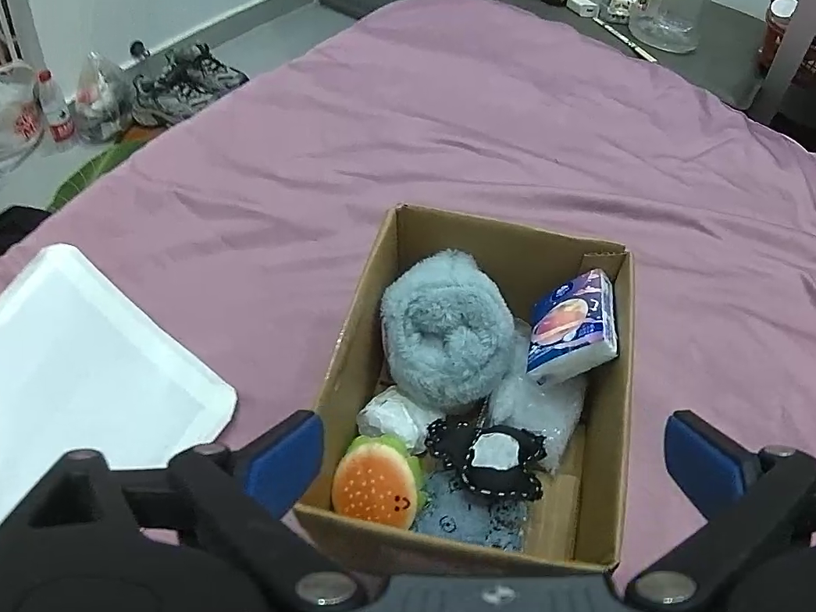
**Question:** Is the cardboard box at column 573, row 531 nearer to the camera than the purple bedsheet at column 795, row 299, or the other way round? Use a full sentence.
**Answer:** Between the purple bedsheet at column 795, row 299 and the cardboard box at column 573, row 531, the lens is nearest to the cardboard box.

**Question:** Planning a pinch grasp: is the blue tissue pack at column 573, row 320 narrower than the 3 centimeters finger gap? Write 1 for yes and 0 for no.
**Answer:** 0

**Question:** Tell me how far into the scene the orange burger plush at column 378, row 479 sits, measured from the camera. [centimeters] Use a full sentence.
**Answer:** The camera sees the orange burger plush at column 378, row 479 at a depth of 28.8 centimeters.

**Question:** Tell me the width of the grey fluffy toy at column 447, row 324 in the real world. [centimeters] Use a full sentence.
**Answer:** The breadth of the grey fluffy toy at column 447, row 324 is about 7.5 centimeters.

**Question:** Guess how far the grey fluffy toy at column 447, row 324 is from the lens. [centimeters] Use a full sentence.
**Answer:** The grey fluffy toy at column 447, row 324 appears at a camera distance of 32.9 centimeters.

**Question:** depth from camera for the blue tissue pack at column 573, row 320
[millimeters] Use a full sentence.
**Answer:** In this image, the depth of the blue tissue pack at column 573, row 320 is roughly 326 millimeters.

